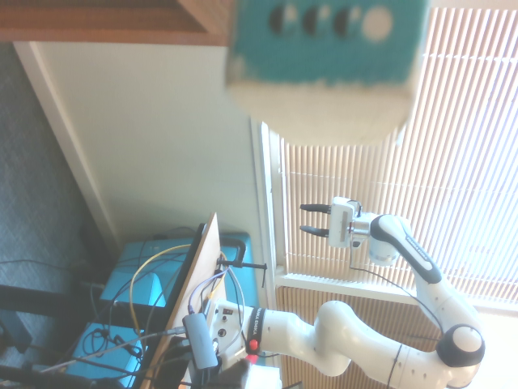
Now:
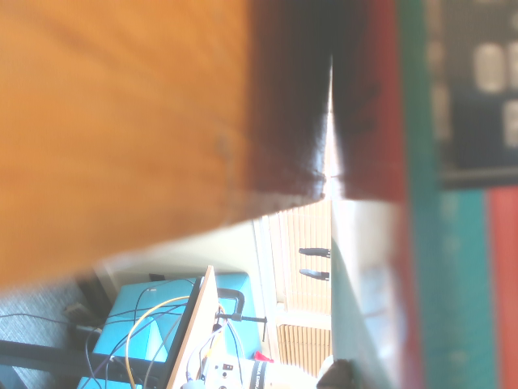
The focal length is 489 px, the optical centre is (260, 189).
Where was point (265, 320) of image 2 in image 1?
[264, 267]
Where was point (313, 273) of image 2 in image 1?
[313, 230]
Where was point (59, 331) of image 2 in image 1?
[63, 285]
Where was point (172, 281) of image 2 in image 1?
[175, 239]
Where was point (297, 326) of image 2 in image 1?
[296, 288]
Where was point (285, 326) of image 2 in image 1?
[284, 288]
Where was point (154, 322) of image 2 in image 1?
[156, 272]
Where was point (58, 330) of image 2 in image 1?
[62, 284]
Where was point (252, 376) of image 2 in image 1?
[250, 320]
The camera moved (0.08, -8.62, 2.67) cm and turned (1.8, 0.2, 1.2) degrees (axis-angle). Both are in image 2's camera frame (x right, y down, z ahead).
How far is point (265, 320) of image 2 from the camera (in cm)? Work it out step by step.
Match in image 1: (264, 267)
Lens distortion: small
Corrected for the turn = (264, 267) rotated by (-1.8, -0.2, -1.2) degrees = (264, 283)
Parallax in y = 283 - 320 = -37 px
Pixels from centre = 283 - 189 = 94 px
Depth = (focal length · move down - pixels from centre · move ahead) / parallax = (489 · (-8.62) - 94 · 2.67) / (-37) = (-4215.18 - 250.98) / (-37) = -4466.16 / (-37) = 120.7 cm
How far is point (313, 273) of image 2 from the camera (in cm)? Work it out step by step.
Match in image 1: (313, 230)
Lens distortion: small
Corrected for the turn = (313, 230) rotated by (-1.8, -0.2, -1.2) degrees = (312, 244)
Parallax in y = 244 - 273 = -29 px
Pixels from centre = 244 - 189 = 55 px
Depth = (focal length · move down - pixels from centre · move ahead) / parallax = (489 · (-8.62) - 55 · 2.67) / (-29) = (-4215.18 - 146.85) / (-29) = -4362.03 / (-29) = 150.4 cm
